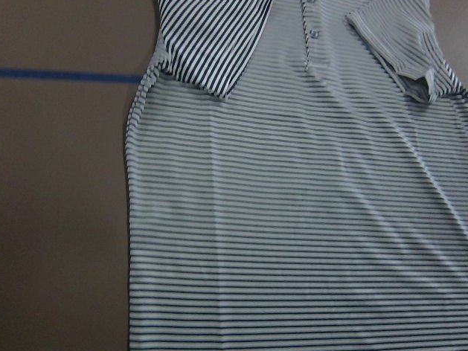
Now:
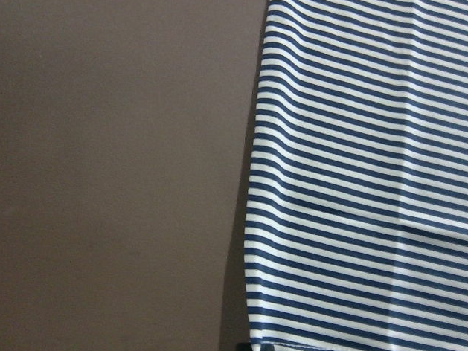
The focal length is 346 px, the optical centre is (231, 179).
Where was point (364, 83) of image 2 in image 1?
[195, 302]
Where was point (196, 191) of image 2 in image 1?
out of view
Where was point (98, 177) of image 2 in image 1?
out of view
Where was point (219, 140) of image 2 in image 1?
out of view
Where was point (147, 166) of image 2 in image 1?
out of view
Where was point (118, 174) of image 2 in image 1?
out of view
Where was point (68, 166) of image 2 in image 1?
out of view
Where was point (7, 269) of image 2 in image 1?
out of view
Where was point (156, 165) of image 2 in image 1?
out of view
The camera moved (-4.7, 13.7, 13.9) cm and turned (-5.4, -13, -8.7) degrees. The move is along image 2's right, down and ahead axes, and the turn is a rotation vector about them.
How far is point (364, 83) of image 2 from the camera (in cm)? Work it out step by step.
Match in image 1: (195, 302)
Lens distortion: small
Corrected for the turn = (195, 302) rotated by (5.4, 13, 8.7) degrees = (258, 265)
Shift in y = 265 - 83 = 182 px
Pixels from centre = 265 - 179 = 86 px
Depth = (focal length · move down - pixels from centre · move ahead) / shift = (346 · 13.7 - 86 · 13.9) / 182 = (4740.2 - 1195.4) / 182 = 3544.8 / 182 = 19.5 cm
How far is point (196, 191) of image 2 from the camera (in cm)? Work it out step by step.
Match in image 1: out of view, so can't triangulate
Estimated depth ≈ 17.8 cm
